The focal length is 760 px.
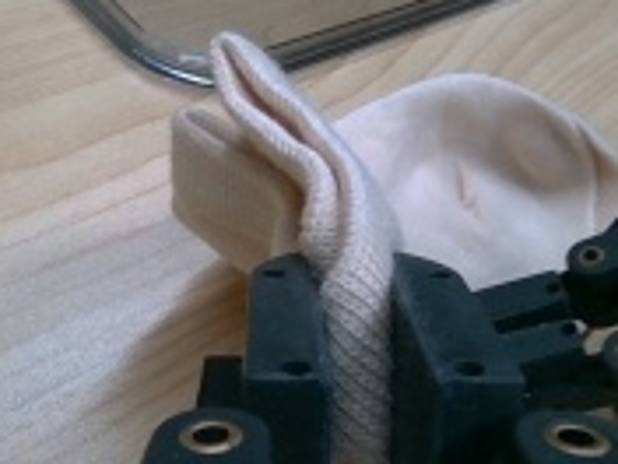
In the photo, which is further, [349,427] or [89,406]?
[89,406]

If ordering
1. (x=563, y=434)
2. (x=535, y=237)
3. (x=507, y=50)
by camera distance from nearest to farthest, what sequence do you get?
(x=563, y=434)
(x=535, y=237)
(x=507, y=50)

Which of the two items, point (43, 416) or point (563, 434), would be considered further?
point (43, 416)

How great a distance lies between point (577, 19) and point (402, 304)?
29.4 centimetres

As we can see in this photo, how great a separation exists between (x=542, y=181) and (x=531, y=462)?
16.2 cm

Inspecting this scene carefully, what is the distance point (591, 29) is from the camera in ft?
1.13

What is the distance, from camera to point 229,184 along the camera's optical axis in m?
0.14

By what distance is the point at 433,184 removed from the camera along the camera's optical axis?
0.685 ft

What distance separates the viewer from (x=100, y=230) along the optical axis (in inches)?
6.94

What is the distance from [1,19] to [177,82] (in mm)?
51

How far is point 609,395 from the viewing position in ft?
0.48

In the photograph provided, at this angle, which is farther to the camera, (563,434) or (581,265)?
(581,265)

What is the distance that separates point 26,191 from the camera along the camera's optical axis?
0.18 meters

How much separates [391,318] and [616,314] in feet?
0.29

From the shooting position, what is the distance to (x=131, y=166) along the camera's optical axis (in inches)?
7.59

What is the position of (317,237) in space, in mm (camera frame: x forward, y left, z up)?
(98, -1, -1)

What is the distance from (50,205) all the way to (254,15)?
110 mm

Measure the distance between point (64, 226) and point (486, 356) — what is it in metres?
0.12

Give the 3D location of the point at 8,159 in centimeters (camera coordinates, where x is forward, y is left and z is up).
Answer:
(18.0, 7.2, 1.7)

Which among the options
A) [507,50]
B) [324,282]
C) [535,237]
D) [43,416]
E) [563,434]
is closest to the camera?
[563,434]

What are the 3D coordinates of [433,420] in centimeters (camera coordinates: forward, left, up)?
(7.4, -1.2, -1.8)

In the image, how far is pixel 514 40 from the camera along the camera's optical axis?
12.26 inches

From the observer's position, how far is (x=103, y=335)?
15.9 centimetres
